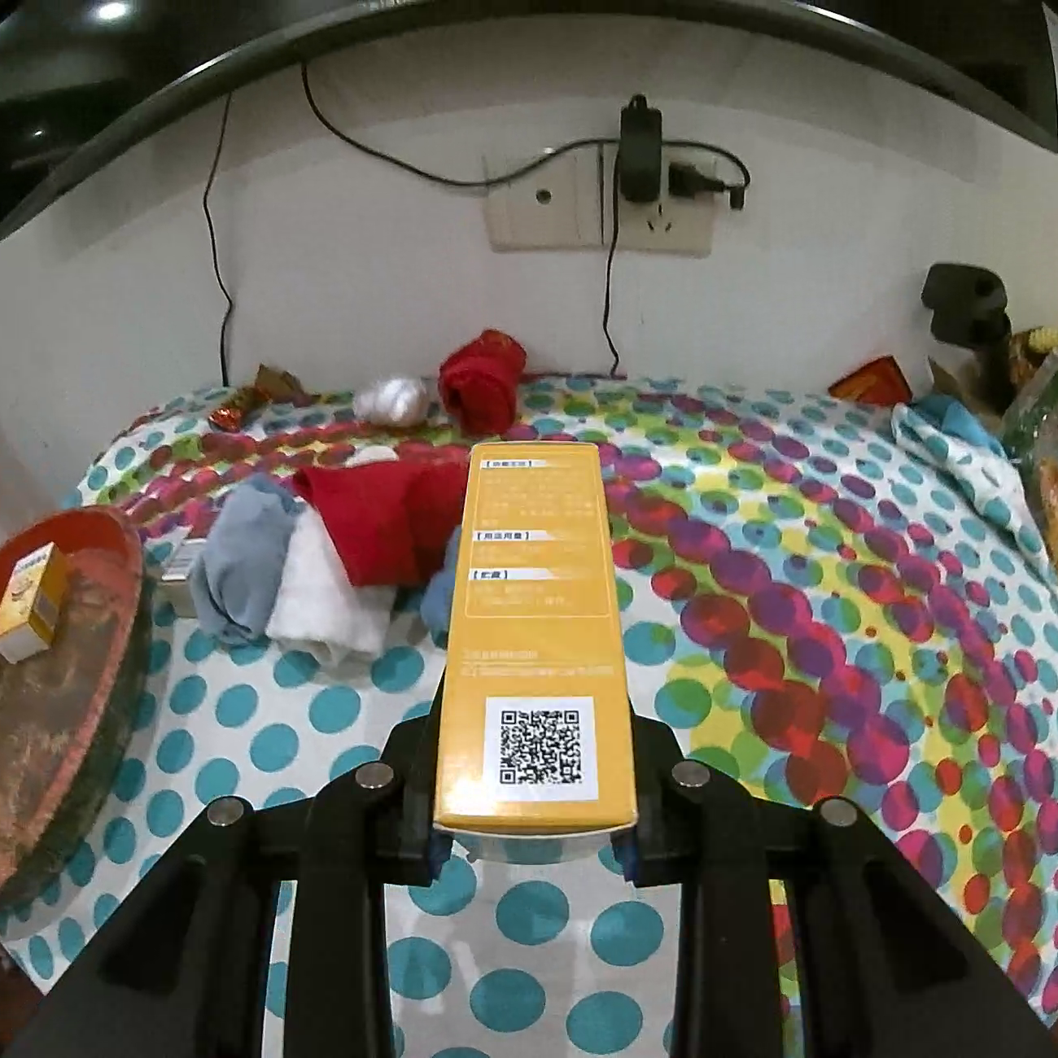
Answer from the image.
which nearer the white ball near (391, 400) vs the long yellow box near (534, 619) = long yellow box
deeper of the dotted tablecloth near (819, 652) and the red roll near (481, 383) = red roll
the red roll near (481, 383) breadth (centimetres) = 5
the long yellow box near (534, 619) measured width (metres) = 0.03
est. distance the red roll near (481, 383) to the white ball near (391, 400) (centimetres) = 7
